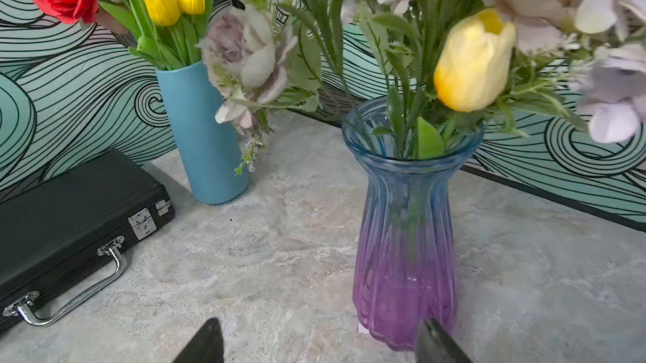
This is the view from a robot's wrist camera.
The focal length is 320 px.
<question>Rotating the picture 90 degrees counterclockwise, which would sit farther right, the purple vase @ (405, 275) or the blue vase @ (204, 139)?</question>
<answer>the purple vase</answer>
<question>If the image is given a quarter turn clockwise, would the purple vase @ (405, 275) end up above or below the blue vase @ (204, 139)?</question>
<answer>below</answer>
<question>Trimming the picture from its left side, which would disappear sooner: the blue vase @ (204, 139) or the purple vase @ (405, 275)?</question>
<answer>the blue vase</answer>
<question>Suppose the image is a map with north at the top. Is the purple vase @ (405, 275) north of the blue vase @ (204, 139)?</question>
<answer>no</answer>
